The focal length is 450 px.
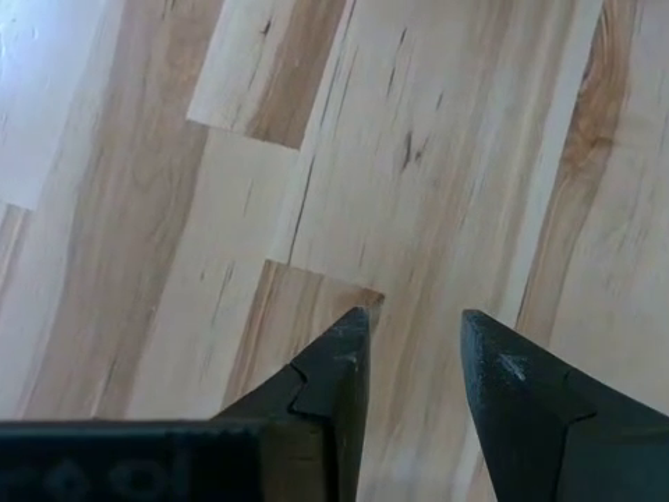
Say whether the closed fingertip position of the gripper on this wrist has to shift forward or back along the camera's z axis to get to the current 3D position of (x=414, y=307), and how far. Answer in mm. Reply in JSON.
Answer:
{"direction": "forward", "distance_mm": 41}

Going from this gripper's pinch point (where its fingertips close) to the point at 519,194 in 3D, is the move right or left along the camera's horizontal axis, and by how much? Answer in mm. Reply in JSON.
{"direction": "right", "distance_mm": 41}

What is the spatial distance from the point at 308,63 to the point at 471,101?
0.193ft

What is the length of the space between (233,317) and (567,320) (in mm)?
112

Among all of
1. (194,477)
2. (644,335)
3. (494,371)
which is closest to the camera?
(194,477)

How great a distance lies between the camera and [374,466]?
0.15 metres

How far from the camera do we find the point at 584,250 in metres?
0.14

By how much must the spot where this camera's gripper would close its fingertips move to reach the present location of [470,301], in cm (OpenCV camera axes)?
(2.4, -0.3, 3.9)

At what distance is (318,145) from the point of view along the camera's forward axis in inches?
6.24

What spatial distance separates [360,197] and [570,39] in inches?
3.56

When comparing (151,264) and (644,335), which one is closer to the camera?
(644,335)

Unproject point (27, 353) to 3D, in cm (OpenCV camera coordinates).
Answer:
(-10.8, 3.6, 17.0)

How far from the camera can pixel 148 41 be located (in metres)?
0.17

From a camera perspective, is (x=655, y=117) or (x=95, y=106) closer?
(x=655, y=117)

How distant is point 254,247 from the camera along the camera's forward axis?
0.16 metres

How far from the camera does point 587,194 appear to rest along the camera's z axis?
14.3 centimetres

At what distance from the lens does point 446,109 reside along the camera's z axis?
0.500 ft

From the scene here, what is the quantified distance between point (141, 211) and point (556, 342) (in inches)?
5.89

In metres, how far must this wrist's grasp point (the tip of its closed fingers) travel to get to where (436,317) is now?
0.04

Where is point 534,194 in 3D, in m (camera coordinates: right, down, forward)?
(0.067, -0.019, 0.145)

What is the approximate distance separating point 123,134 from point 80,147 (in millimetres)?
17

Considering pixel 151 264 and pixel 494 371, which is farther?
pixel 151 264

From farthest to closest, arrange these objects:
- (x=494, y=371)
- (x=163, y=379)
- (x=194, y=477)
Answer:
(x=163, y=379) > (x=494, y=371) > (x=194, y=477)

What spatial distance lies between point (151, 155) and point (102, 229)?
0.03 metres

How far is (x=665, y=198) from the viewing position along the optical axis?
13.8 cm

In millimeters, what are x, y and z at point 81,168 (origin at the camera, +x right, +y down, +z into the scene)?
(-90, -30, 172)

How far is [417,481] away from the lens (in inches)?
5.70
